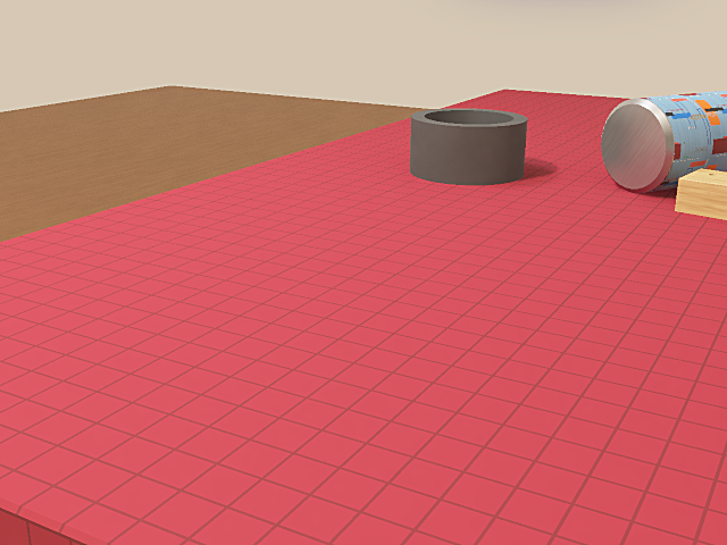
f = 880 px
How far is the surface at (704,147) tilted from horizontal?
Around 86°
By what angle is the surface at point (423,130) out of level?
Around 90°
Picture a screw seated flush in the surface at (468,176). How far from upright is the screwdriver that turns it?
Around 90°
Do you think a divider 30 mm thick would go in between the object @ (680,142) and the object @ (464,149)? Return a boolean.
True
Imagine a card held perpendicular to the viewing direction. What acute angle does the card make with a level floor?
Around 71°
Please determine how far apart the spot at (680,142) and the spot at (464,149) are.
Around 165 mm
